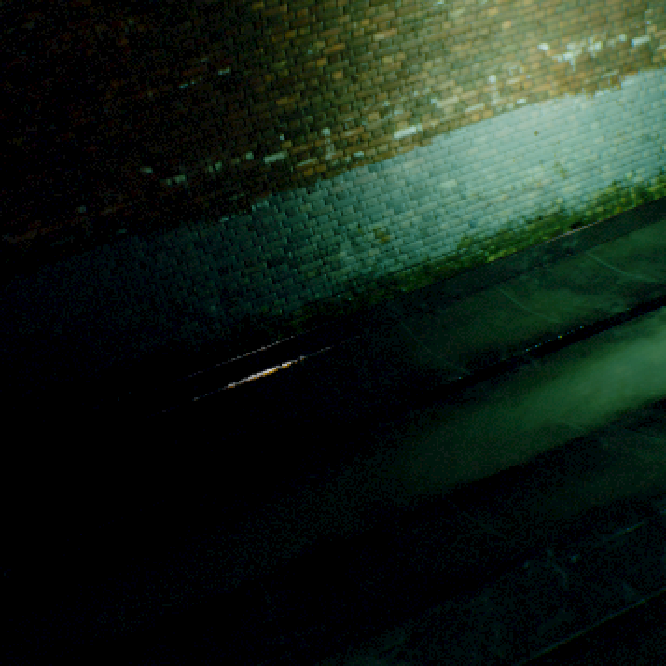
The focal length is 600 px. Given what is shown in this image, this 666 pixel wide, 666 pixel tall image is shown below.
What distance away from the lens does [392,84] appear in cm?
672

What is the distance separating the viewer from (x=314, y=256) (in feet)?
22.3

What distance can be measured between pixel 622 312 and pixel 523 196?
6.36ft

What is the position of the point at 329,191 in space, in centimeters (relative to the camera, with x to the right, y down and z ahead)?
(-7, -165, 673)

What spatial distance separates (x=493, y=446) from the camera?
4.76m

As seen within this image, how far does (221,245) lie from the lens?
21.1 feet

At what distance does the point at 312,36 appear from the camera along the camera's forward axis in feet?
20.0

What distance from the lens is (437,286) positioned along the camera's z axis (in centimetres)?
723

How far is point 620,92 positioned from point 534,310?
3235 mm

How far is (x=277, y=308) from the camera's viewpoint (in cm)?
675

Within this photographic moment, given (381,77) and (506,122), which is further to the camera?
(506,122)

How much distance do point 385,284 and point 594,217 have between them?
291cm

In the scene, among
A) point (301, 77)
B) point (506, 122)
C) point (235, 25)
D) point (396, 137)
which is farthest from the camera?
point (506, 122)

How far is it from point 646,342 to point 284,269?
139 inches

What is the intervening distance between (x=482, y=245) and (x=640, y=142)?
2569 mm

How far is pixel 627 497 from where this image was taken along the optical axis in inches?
130

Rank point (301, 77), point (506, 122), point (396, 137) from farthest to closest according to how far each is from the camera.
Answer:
point (506, 122), point (396, 137), point (301, 77)

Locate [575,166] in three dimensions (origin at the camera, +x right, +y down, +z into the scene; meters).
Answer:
(2.96, -2.13, 7.73)

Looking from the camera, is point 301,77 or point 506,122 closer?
point 301,77

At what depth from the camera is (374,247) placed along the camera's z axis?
23.0ft

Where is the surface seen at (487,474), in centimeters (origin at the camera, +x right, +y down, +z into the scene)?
(102, 93, 442)

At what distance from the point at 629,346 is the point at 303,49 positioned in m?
4.30

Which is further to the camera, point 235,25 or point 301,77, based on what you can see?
point 301,77
